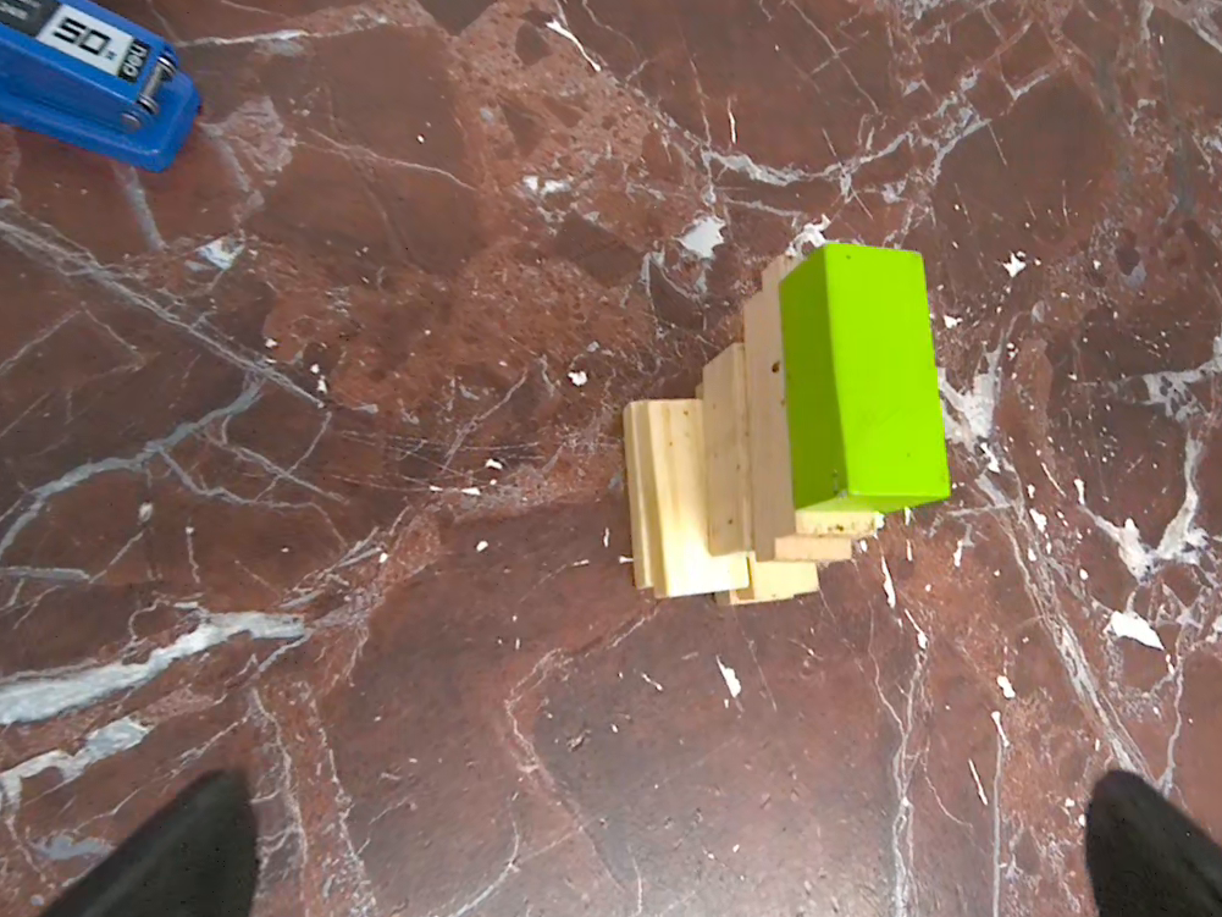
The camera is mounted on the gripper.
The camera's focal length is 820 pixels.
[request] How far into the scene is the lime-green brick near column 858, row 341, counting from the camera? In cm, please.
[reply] Roughly 20.5 centimeters from the viewpoint.
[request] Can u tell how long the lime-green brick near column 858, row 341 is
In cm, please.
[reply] 6.3 centimeters, roughly.
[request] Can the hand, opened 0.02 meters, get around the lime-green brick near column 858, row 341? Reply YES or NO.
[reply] NO
